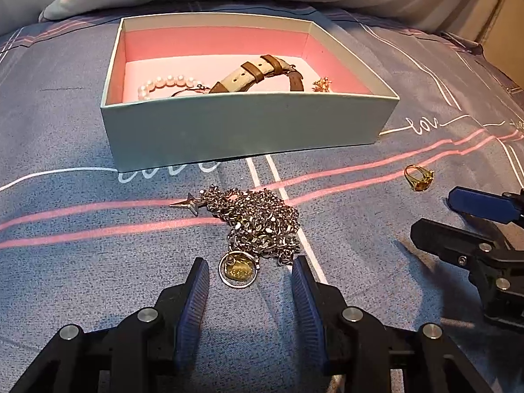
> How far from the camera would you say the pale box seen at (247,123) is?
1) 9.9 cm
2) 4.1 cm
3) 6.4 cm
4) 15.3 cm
4
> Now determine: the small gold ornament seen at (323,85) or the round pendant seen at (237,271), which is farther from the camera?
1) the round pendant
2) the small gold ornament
2
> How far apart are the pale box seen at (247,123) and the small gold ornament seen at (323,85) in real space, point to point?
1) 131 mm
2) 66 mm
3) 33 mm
1
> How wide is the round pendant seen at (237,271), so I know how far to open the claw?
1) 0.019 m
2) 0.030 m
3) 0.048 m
1
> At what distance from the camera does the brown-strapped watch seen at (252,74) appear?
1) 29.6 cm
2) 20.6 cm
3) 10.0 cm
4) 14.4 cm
4
